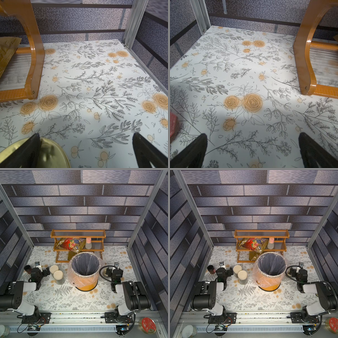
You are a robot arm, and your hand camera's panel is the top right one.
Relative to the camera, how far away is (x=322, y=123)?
169 millimetres

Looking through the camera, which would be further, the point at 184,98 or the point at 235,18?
the point at 235,18

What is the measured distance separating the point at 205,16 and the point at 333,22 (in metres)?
0.48

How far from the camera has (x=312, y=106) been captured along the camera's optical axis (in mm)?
187

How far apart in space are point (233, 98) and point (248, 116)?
45 millimetres

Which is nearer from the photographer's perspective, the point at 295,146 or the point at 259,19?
the point at 295,146

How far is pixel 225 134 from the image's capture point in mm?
149

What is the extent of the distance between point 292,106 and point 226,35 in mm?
301

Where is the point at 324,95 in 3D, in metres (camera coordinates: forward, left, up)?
(0.182, -0.132, -0.021)

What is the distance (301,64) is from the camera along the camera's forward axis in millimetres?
221

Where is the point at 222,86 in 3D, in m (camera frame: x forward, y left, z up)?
(0.202, 0.067, -0.005)

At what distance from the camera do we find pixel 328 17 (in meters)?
0.33

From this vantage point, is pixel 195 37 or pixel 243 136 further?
pixel 195 37

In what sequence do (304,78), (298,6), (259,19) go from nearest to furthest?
(304,78) < (298,6) < (259,19)

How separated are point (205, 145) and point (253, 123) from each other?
88mm

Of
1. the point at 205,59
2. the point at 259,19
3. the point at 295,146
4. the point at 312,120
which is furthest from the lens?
the point at 259,19

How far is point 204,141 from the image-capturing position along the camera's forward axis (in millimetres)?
84

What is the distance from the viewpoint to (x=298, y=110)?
0.594 feet

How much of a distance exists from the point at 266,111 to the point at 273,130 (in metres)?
0.03

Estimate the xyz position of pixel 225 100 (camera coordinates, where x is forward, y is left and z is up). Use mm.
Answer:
(184, 57, -30)

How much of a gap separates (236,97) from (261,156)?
0.327 feet

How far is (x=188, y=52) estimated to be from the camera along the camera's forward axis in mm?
264

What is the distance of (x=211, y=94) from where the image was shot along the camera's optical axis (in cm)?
18.8
